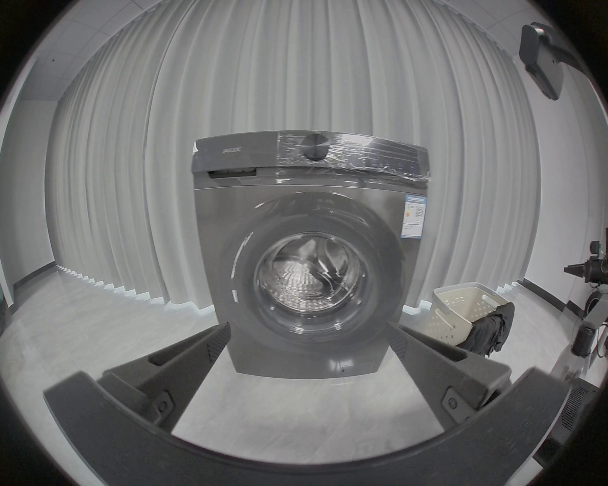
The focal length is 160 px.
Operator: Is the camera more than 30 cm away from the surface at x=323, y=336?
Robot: Yes
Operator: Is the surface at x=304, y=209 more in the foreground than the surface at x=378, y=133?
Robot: Yes
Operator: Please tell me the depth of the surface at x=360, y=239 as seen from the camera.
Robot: Estimated at 36.3 cm.
